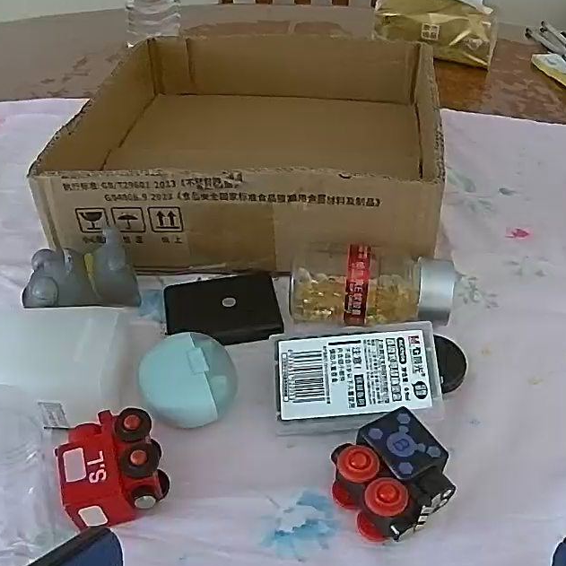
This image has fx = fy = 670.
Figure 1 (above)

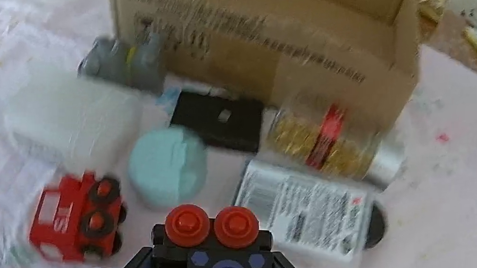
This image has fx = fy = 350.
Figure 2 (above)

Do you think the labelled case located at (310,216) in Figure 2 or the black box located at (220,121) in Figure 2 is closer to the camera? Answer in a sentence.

It's the labelled case.

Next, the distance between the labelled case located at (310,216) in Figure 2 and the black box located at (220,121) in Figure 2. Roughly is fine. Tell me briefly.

Approximately 4 inches.

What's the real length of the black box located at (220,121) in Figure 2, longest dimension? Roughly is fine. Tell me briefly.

3 inches, roughly.

